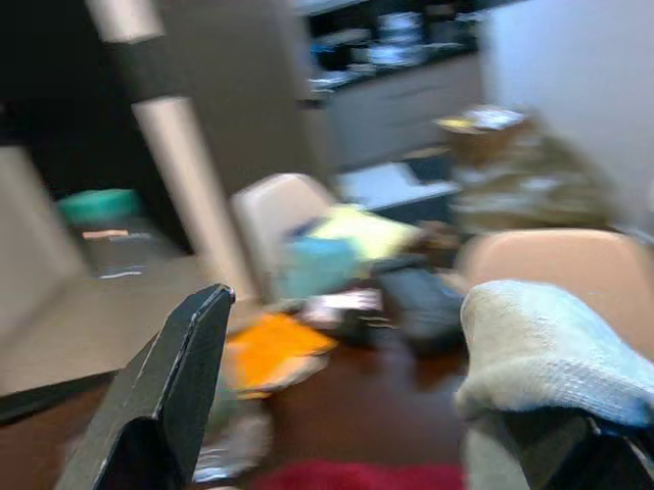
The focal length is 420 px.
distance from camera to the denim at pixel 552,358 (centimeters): 7.4
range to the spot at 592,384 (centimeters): 6.7
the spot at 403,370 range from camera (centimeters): 45.9
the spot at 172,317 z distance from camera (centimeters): 9.0
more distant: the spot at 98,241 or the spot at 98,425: spot at 98,241
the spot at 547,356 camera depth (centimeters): 7.5
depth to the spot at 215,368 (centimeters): 9.2
